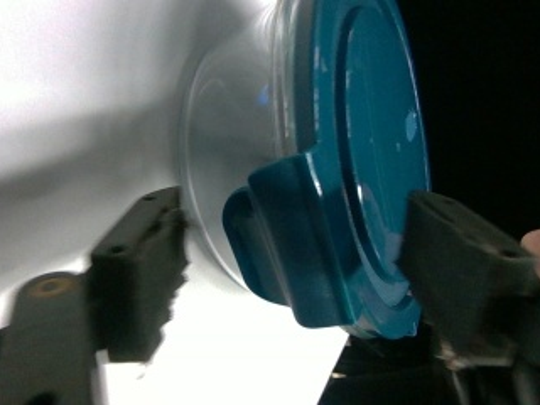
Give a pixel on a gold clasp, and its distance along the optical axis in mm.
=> The camera can't see the gold clasp from here.
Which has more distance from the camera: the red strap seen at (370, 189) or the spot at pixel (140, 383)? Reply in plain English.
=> I can't see the red strap here.
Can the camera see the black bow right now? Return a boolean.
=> false
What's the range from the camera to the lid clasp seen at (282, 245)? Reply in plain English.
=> The lid clasp seen at (282, 245) lies at roughly 85 mm from the camera.
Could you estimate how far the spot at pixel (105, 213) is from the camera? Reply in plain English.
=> The photo places the spot at pixel (105, 213) at a depth of 115 mm.
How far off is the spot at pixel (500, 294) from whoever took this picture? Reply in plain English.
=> The spot at pixel (500, 294) sits 70 mm from the camera.
